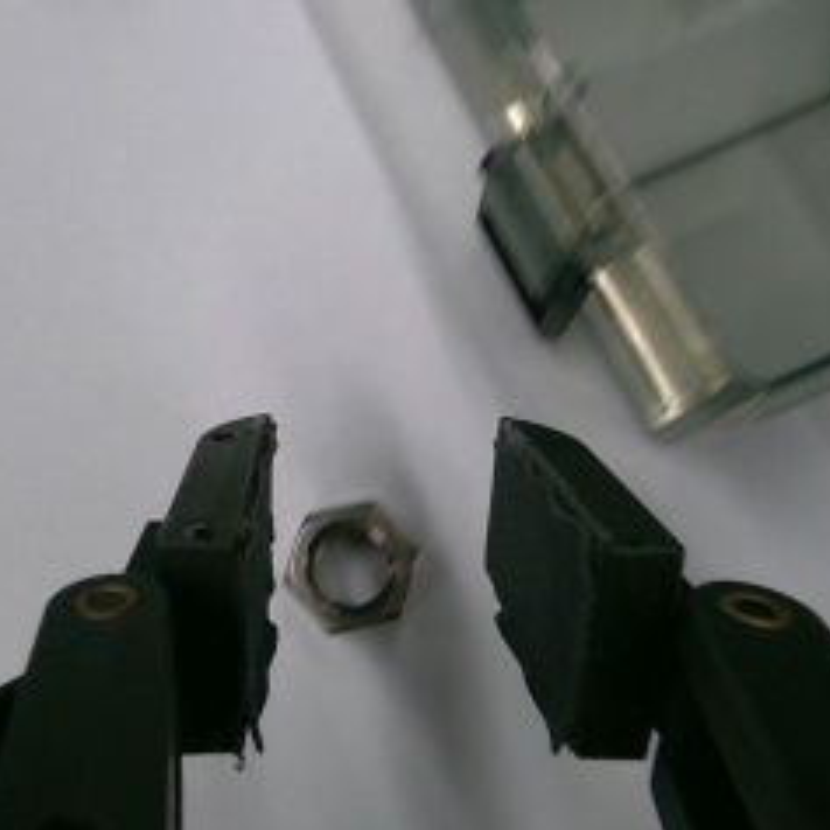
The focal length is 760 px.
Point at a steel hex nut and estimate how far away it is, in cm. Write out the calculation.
Pixel: (355, 523)
Edge pixels: (304, 521), (398, 615)
Span in the image = sqrt((398 - 304)**2 + (615 - 521)**2) = 133 px
Real span ~ 2.2 cm
Distance from the camera = focal length * real span / span in the image = 760 * 2.2 / 133 = 12.6 cm
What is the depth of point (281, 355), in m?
0.146
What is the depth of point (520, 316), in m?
0.141
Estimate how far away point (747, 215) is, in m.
0.138
